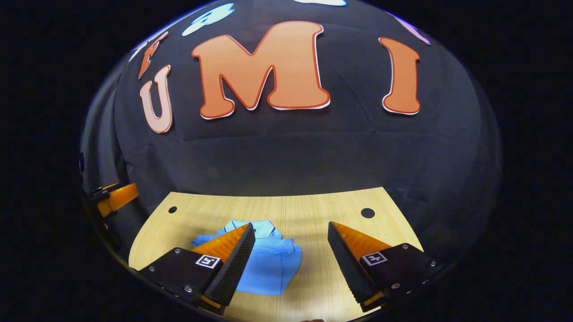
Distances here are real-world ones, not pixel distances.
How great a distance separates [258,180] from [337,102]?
0.39 m

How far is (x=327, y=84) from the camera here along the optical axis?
279 mm

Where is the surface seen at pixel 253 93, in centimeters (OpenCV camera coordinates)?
(-8.0, -19.4, 29.8)

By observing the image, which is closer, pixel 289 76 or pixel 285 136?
pixel 289 76

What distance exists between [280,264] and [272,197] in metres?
0.32

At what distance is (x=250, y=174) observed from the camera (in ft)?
1.61

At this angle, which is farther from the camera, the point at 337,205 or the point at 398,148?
the point at 337,205

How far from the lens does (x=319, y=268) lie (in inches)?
10.30

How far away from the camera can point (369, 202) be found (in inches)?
18.07

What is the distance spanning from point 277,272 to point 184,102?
0.58 m

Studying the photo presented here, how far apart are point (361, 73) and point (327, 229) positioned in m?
0.50

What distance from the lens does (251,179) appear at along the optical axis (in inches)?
20.07

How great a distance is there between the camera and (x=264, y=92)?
0.979 ft

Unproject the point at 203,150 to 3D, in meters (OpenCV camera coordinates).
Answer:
(-0.284, -0.055, 0.424)

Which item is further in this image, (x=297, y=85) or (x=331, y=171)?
(x=331, y=171)

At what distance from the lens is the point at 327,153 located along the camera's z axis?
1.346 ft

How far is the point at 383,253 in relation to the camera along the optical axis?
0.06 meters

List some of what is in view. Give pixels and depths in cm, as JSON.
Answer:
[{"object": "black cloth wall", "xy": [286, 152], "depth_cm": 41.7}]
